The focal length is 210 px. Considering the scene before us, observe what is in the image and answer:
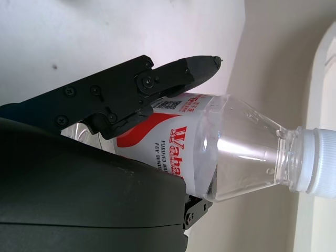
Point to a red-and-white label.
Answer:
[173, 139]

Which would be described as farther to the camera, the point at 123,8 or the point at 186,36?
the point at 186,36

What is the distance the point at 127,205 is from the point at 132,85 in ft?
0.149

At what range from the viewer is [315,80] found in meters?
0.710

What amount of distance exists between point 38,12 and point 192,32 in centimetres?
29.0

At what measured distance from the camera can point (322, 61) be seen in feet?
2.377

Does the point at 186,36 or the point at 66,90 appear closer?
the point at 66,90

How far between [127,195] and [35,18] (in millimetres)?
143

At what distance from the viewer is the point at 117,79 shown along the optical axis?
3.17 inches

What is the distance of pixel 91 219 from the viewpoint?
0.190ft

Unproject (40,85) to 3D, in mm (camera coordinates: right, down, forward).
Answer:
(-96, -30, 149)

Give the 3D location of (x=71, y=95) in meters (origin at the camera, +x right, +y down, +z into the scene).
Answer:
(-0.035, -0.011, 0.071)

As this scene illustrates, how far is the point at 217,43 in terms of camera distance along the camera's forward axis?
0.536 meters

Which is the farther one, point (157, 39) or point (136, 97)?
point (157, 39)

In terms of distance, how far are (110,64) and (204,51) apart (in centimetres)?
30.1

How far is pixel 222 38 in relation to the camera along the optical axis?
22.23 inches

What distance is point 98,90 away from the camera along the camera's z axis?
76 mm

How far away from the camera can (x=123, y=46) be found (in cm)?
22.1
